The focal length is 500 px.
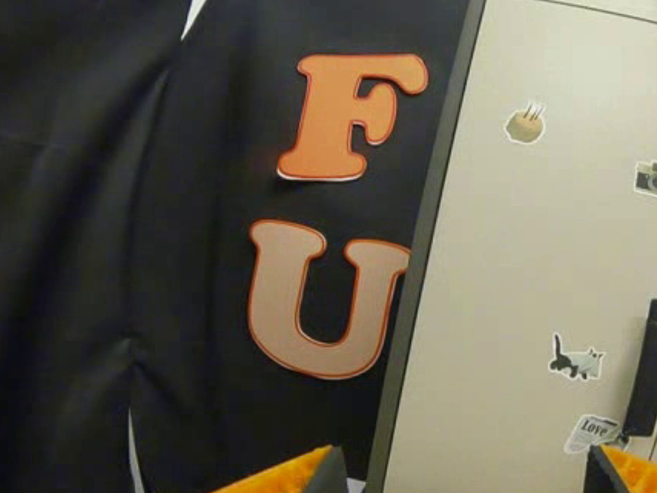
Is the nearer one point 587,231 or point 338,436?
point 587,231

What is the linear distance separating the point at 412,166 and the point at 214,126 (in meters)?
0.453

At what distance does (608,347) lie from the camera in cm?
39.4

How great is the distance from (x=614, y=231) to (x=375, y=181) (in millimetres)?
586

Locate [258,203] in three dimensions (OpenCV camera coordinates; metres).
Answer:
(-0.148, -0.098, 1.013)

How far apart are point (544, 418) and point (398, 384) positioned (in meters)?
0.145

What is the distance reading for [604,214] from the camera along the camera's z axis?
404 millimetres

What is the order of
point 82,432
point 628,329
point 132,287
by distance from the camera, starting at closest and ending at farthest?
point 628,329, point 82,432, point 132,287

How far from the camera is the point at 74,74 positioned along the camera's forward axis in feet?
2.405

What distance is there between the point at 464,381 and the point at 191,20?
1100 mm

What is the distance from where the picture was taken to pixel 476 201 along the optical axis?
0.441 m

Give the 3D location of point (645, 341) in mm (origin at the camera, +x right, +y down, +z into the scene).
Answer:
(271, 102, 359)

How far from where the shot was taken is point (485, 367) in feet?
1.401

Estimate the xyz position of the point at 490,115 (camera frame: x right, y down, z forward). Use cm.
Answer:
(15.4, -14.6, 44.5)

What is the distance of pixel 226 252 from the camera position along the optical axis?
1.035 metres

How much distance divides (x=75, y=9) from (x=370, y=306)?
82.4 centimetres

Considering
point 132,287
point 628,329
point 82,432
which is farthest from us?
point 132,287

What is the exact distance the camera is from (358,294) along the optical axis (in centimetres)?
94.3

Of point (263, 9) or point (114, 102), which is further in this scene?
point (263, 9)

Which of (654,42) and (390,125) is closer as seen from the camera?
(654,42)

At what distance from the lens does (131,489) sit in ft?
3.147

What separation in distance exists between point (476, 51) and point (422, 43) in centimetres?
54.6

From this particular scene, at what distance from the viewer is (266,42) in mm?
1035
